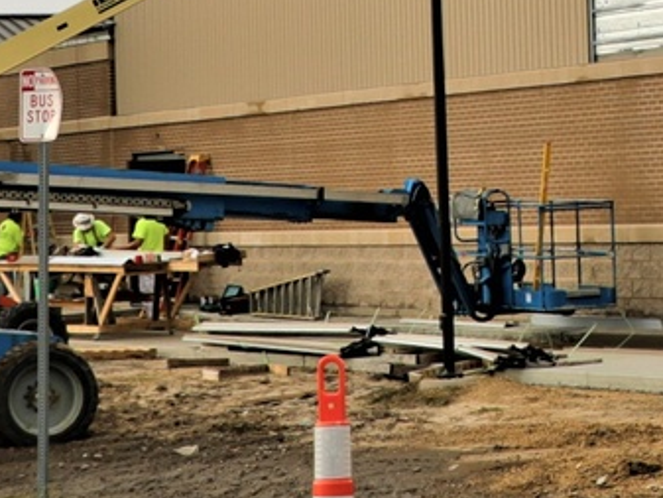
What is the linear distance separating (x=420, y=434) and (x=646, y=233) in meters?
8.69

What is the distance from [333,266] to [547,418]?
12807 millimetres

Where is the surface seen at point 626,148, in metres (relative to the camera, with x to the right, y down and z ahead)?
(4.10, -1.40, 25.21)

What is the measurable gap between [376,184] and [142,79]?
714cm

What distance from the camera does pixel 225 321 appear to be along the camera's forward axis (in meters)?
26.1

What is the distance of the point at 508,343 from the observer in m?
21.3

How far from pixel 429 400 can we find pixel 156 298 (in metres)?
11.7

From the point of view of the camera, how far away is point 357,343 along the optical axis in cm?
2124

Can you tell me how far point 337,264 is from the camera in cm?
2937

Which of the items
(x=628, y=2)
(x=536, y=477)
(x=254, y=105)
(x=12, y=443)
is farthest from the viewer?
(x=254, y=105)

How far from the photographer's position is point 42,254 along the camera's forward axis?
12.7 metres

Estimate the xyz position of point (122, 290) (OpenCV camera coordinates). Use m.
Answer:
(-3.68, 0.73, 31.74)

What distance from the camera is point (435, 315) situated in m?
27.0

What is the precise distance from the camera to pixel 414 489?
548 inches

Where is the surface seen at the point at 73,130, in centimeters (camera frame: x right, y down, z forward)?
(-516, -236, 3582)

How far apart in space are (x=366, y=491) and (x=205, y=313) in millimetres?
15287

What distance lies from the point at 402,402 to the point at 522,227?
7.53 meters

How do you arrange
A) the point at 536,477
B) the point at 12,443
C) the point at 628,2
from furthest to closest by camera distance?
the point at 628,2, the point at 12,443, the point at 536,477

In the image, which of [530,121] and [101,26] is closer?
[530,121]

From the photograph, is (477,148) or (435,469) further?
(477,148)

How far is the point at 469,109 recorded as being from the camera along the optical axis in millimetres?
27505

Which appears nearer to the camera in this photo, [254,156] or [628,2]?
[628,2]

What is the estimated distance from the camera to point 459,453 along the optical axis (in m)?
15.3
